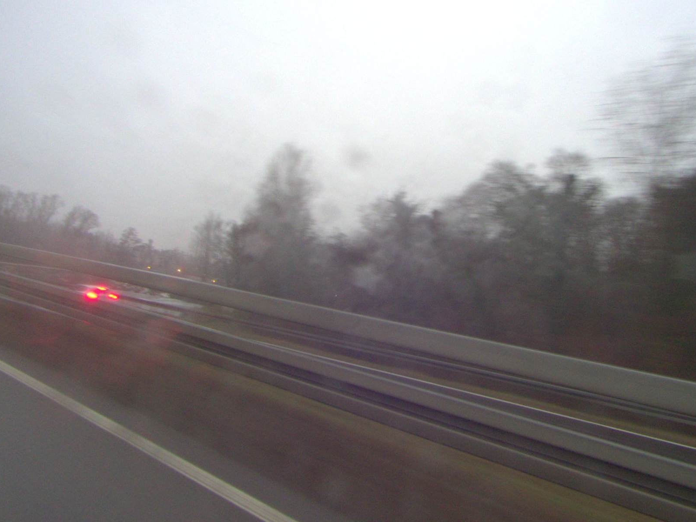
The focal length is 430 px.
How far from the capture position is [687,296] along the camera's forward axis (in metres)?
22.2

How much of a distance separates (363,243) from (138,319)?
3453 cm

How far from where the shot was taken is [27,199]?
17.1 m

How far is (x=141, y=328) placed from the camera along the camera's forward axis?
4.85 metres

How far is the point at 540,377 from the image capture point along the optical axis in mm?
17943

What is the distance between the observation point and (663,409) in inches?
601

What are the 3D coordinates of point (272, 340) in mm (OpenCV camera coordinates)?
(-3992, 4093, 23151)

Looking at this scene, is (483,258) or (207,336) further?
(483,258)

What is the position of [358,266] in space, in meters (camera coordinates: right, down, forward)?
(1.00, 0.51, 39.11)

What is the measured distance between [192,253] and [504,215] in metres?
39.9

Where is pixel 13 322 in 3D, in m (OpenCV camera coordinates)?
(-5.08, 0.91, 6.87)

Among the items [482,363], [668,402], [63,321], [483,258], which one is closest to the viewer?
[63,321]

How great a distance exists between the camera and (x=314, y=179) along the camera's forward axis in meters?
51.3

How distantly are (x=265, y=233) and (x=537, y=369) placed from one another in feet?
121

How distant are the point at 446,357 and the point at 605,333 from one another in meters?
8.67

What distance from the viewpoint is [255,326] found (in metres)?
4.46

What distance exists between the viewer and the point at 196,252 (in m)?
28.9

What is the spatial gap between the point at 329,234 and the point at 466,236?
870 inches

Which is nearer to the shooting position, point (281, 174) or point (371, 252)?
point (371, 252)

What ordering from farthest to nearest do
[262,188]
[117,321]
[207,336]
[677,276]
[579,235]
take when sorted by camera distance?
1. [262,188]
2. [579,235]
3. [207,336]
4. [677,276]
5. [117,321]

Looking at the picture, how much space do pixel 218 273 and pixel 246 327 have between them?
26192 mm

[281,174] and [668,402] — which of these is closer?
[668,402]

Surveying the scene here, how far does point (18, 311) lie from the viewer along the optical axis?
7462mm
